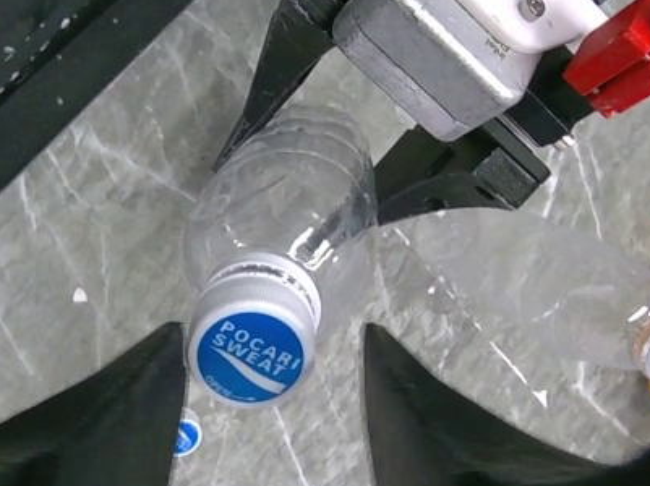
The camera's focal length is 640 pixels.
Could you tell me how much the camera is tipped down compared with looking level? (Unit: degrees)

around 62 deg

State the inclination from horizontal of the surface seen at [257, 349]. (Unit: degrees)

around 19 deg

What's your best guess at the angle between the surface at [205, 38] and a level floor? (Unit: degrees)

around 0 deg

